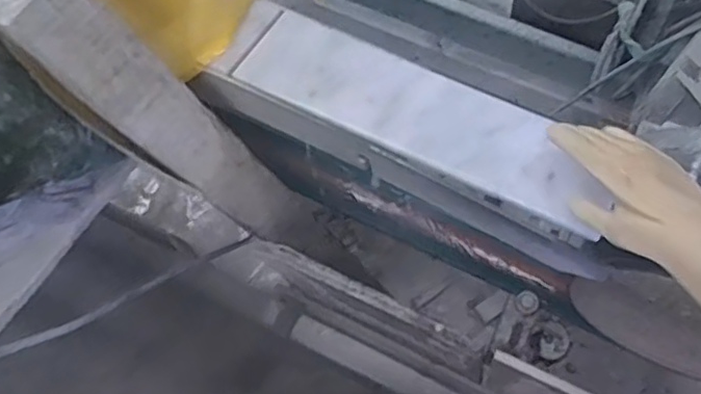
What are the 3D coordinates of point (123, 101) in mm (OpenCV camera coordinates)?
(-200, -88, 603)

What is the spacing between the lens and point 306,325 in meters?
1.191

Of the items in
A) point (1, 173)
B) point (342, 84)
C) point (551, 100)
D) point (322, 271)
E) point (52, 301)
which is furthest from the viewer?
point (551, 100)

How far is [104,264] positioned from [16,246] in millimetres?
691

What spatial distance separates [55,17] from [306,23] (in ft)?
0.841

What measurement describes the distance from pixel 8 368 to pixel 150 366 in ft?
0.910

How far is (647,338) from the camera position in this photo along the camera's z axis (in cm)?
78.8

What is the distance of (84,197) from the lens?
2.261 ft

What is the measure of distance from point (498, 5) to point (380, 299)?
1256mm

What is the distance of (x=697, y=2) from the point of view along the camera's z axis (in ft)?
3.055

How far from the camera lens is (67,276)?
1351 mm

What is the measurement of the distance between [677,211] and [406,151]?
26.0 centimetres

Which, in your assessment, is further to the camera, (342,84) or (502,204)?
(342,84)

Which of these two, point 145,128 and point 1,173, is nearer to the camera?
point 1,173

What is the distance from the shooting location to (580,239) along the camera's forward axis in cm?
57.5

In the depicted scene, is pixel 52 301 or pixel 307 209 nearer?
pixel 307 209

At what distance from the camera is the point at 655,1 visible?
952 mm

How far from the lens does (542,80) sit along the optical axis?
151.9 cm

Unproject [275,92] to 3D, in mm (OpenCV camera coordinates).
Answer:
(-75, -110, 667)

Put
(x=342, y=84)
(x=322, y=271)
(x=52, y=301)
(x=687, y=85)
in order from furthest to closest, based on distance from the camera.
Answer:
(x=52, y=301)
(x=687, y=85)
(x=322, y=271)
(x=342, y=84)

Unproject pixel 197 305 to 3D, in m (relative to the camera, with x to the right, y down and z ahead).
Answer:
(-0.313, 0.222, 1.441)

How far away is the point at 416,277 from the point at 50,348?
77.7cm

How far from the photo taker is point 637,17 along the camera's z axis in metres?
0.990
